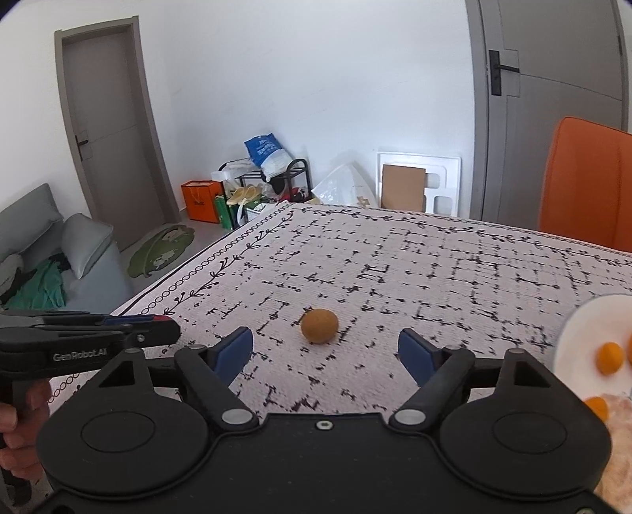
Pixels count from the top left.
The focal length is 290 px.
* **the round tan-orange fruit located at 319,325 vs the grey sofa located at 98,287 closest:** The round tan-orange fruit.
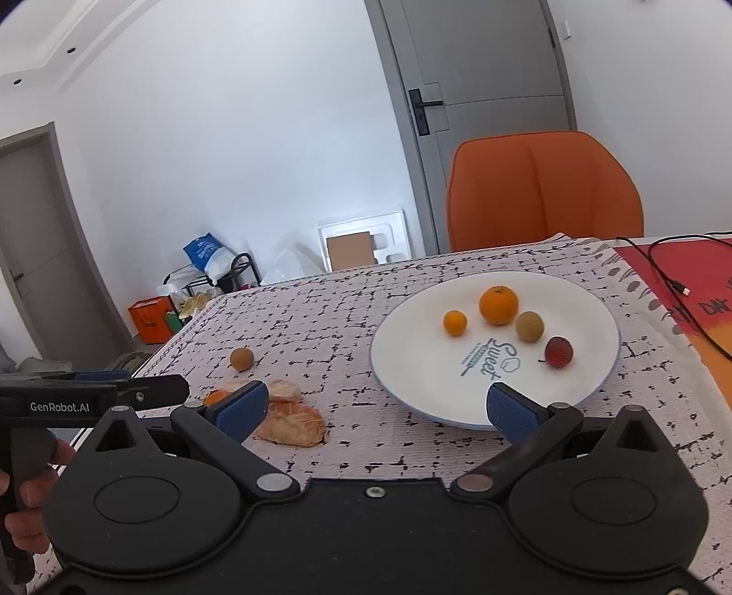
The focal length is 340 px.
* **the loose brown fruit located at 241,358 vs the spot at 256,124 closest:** The loose brown fruit located at 241,358.
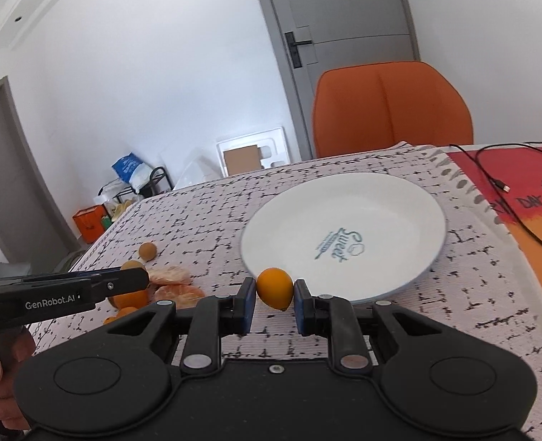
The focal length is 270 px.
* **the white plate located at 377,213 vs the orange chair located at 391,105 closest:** The white plate.
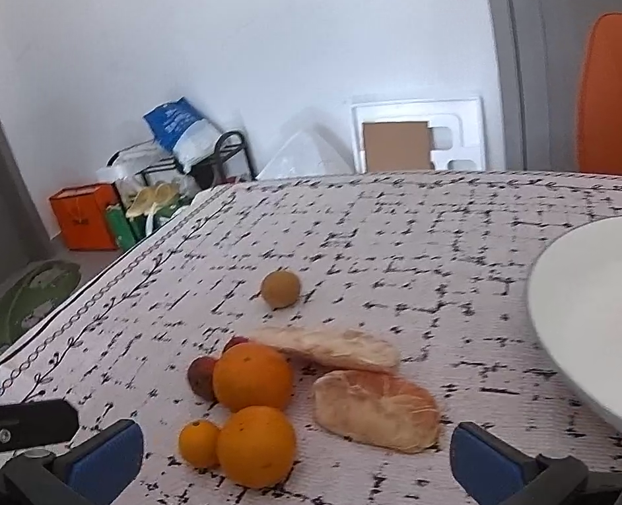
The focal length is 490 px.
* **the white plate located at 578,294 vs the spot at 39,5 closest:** The white plate located at 578,294.
